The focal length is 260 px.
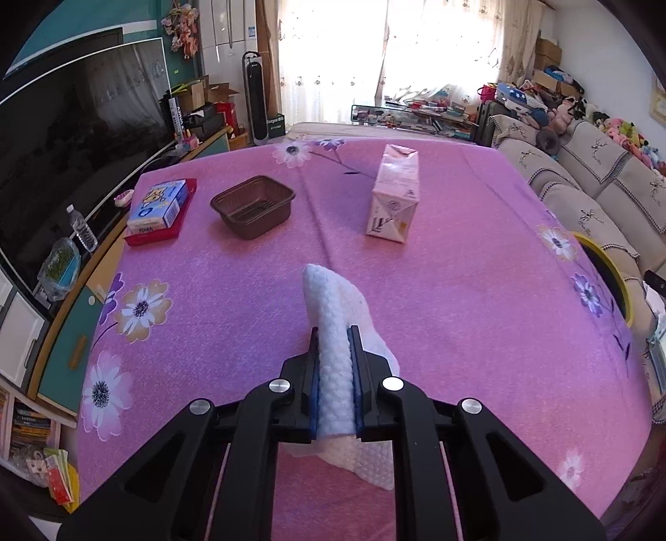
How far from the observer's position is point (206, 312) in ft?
0.59

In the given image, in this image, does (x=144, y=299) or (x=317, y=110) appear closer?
(x=144, y=299)

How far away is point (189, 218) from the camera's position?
25.7cm

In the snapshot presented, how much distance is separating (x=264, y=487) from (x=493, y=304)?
0.21 meters

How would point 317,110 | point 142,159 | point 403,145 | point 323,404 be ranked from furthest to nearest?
1. point 317,110
2. point 142,159
3. point 403,145
4. point 323,404

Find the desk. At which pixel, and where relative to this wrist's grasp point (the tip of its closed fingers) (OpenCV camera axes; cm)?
(458,300), offset (10.4, -1.4, 5.8)

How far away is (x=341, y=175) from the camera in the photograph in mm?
310

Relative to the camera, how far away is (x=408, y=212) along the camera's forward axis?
0.667 feet

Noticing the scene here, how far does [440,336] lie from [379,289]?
0.06 m

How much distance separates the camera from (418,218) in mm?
257

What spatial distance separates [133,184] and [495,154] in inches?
61.79

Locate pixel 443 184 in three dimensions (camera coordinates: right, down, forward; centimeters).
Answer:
(15.2, -12.1, 30.7)

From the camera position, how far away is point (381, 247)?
22.6 cm

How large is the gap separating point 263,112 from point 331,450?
8.040 feet

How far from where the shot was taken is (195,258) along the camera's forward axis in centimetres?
21.6

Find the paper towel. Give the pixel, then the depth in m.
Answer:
[333,308], 0.111 m

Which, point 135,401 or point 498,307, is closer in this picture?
point 135,401

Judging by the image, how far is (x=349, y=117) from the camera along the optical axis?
2.29 meters

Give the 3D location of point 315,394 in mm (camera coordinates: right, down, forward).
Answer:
(-5, 38, 75)
